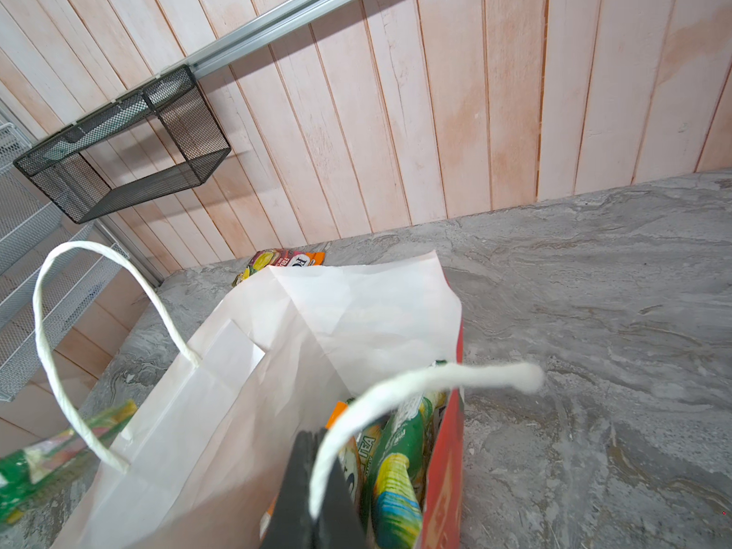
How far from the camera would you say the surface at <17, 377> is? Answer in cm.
42.9 cm.

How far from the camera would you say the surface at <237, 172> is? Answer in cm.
58.9 cm.

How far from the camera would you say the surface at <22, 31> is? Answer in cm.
42.7 cm.

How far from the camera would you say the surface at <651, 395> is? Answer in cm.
36.1 cm.

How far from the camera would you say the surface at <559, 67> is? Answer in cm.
45.6 cm.

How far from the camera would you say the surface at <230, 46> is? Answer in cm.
41.4 cm.

